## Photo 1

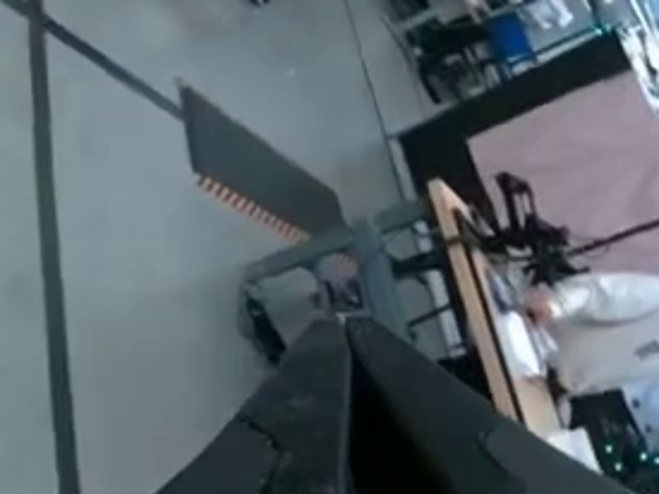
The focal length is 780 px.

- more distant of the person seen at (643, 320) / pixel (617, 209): Pixel (617, 209)
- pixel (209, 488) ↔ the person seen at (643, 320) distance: 2.88 m
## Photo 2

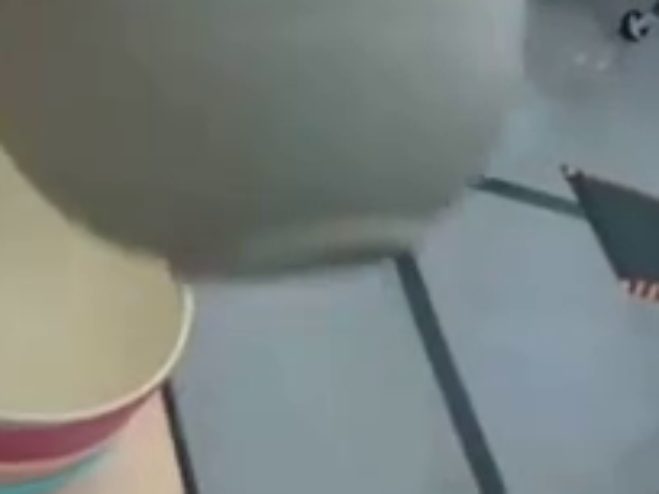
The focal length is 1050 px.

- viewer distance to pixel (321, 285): 2.14 m
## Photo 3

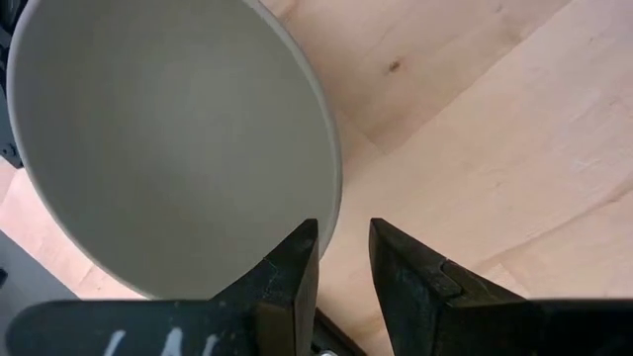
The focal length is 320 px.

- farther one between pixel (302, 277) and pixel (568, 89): Pixel (568, 89)
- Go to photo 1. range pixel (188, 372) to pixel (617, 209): 2.63 m
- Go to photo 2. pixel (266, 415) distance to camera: 1.84 m
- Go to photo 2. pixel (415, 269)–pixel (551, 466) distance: 0.53 m
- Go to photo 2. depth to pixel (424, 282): 2.32 m
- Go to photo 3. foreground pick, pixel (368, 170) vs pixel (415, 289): Pixel (415, 289)
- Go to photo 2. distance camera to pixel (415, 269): 2.33 m
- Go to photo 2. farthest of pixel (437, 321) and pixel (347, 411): Pixel (437, 321)
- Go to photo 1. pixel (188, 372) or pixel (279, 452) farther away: Pixel (188, 372)
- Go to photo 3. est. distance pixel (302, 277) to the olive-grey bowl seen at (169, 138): 0.16 m
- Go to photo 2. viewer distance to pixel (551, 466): 2.12 m
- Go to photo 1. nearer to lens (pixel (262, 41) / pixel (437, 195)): Pixel (437, 195)
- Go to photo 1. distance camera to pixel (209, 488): 0.06 m
